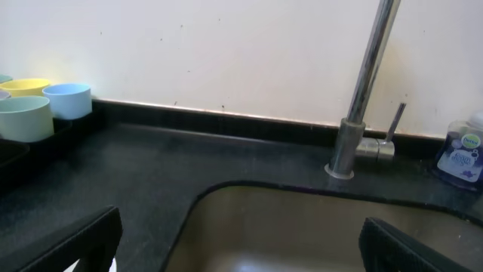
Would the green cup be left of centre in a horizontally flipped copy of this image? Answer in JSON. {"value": "no"}
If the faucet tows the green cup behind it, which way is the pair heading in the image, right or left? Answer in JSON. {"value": "right"}
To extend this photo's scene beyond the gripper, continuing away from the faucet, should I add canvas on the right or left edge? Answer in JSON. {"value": "left"}
